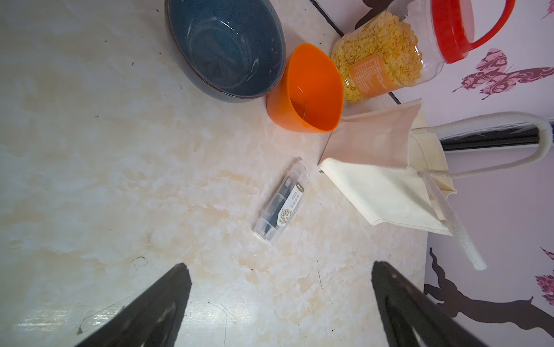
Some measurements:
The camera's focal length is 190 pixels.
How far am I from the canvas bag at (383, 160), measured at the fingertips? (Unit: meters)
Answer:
0.249 meters
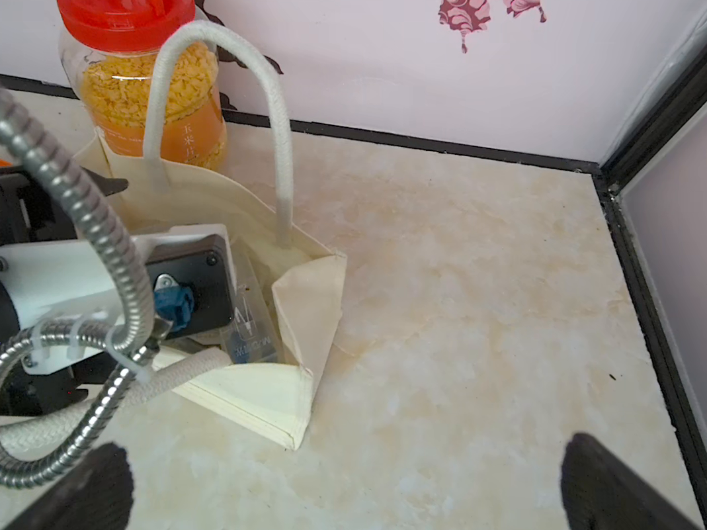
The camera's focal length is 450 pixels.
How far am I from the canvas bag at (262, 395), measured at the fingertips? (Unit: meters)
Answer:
0.258 meters
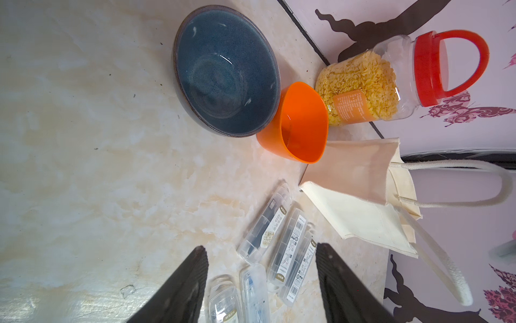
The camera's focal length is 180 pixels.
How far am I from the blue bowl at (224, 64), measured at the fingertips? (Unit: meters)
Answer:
0.245 meters
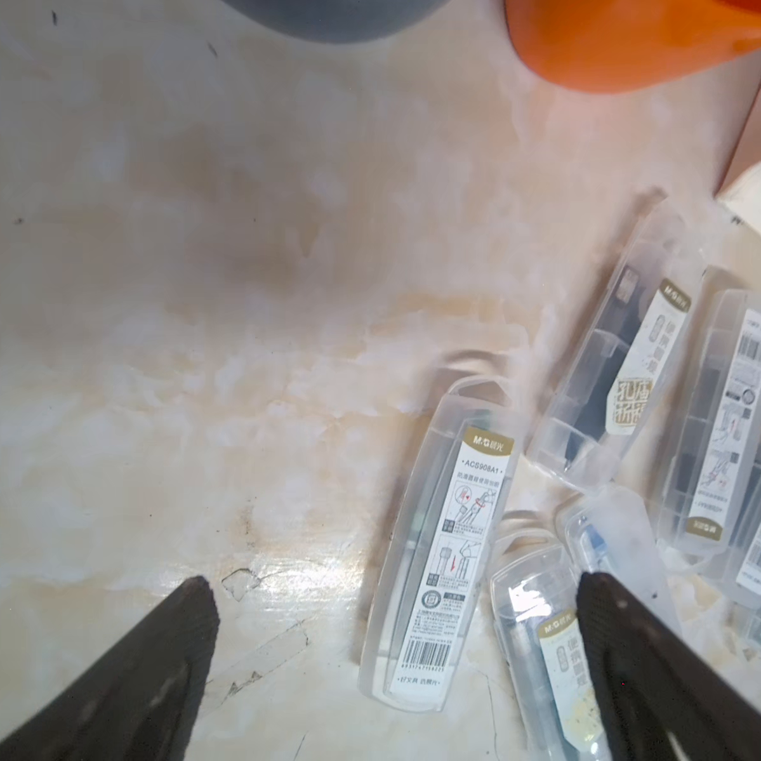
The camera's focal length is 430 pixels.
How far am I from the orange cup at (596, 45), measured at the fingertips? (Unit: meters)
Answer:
0.190 meters
